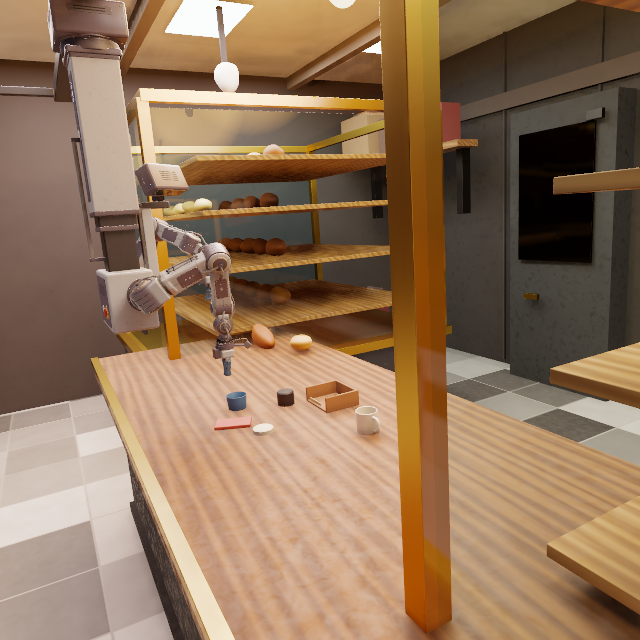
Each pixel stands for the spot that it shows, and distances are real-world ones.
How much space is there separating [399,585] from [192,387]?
1.537 metres

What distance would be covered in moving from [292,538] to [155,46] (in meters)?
4.698

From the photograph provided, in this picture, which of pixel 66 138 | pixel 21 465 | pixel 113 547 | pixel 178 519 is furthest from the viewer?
pixel 66 138

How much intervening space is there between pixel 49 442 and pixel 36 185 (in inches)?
94.94

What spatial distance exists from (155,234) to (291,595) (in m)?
1.485

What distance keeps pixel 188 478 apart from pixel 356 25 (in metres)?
4.231

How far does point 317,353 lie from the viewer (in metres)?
2.775

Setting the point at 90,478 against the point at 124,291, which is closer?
the point at 124,291

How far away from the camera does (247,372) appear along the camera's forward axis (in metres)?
2.517

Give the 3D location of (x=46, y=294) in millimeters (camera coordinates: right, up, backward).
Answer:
(-2680, 250, -5047)

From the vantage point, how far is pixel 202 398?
86.11 inches

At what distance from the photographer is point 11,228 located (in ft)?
15.851

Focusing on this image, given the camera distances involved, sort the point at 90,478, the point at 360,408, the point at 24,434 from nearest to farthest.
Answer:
1. the point at 360,408
2. the point at 90,478
3. the point at 24,434

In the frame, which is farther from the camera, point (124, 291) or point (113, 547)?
point (113, 547)

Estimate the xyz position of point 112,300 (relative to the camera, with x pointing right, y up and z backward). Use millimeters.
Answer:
(-705, 66, -1749)

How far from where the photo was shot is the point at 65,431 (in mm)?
4469

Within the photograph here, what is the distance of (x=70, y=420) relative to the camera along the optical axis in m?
4.724

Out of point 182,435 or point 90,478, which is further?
point 90,478

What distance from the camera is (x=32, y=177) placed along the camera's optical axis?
485.3 centimetres

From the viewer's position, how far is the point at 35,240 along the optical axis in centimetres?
493.8

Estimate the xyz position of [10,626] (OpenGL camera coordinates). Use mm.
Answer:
(-1363, -1350, -2269)

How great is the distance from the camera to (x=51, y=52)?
4.543m

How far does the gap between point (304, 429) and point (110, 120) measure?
4.069 ft
